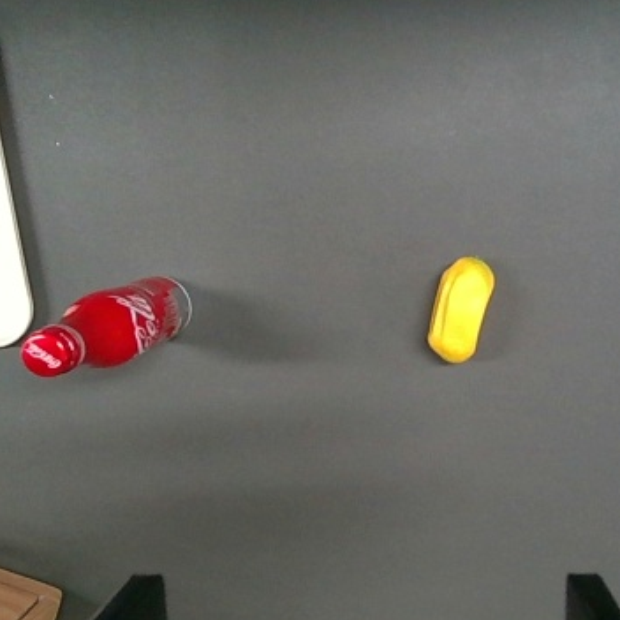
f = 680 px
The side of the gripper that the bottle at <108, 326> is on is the left.
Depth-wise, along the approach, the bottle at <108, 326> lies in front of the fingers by 28.2 centimeters.
